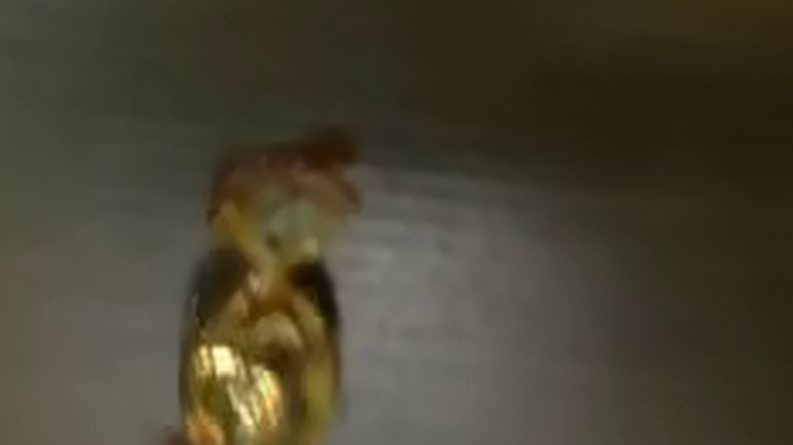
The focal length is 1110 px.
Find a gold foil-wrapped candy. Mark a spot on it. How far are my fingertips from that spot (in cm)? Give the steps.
Where the fingertips would meet: pixel (418, 410), depth ≈ 9.9 cm
Gold foil-wrapped candy: pixel (258, 362), depth ≈ 13.7 cm
Forward = object depth − fingertip depth = 13.7 − 9.9 = 3.8 cm
Right of the fingertips ≈ -2.0 cm
Down from the fingertips ≈ 0.6 cm
Total distance = √(forward² + right² + down²) = √(3.8² + (-2.0)² + 0.6²) = 4.3 cm
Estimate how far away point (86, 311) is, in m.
0.150
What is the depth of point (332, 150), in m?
0.144
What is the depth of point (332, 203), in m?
0.146
